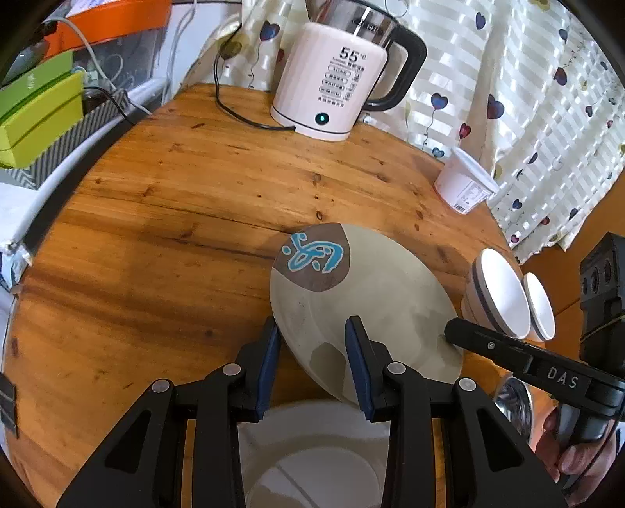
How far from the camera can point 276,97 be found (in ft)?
1.05

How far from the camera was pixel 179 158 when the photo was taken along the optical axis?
22.3 cm

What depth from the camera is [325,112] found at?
0.30 m

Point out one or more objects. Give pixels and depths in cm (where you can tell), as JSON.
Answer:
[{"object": "counter", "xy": [176, 203], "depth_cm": 19.1}, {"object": "beige plate", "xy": [363, 305], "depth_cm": 15.8}, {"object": "curtain", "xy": [527, 117]}, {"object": "kettle", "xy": [332, 78], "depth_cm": 25.9}]

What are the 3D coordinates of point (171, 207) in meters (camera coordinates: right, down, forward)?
(-0.126, -0.050, 0.187)

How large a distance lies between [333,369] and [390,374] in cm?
5.3

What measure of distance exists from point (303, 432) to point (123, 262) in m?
0.17

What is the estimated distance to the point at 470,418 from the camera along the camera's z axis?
47mm

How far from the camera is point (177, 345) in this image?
134mm

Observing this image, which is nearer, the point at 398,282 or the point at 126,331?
the point at 126,331

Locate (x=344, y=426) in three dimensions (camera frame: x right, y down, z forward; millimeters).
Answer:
(20, 96, 116)

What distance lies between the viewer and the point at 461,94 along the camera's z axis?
39.6cm

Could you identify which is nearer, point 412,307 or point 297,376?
point 297,376

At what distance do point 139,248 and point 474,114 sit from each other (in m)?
0.72

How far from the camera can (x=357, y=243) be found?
184 mm

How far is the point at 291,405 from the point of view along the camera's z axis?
0.377 ft

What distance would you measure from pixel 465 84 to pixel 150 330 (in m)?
0.72

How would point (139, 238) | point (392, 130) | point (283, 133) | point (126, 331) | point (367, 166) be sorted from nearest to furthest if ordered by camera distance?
point (126, 331)
point (139, 238)
point (283, 133)
point (367, 166)
point (392, 130)
